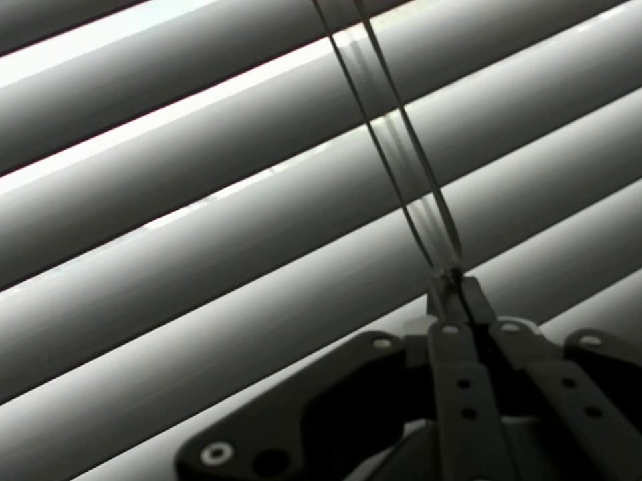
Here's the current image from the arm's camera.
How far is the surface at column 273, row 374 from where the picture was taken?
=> 24.2 cm
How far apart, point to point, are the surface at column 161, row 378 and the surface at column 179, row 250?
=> 6.2 cm
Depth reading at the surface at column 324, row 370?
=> 10.7 cm
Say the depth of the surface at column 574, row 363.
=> 10.0 cm
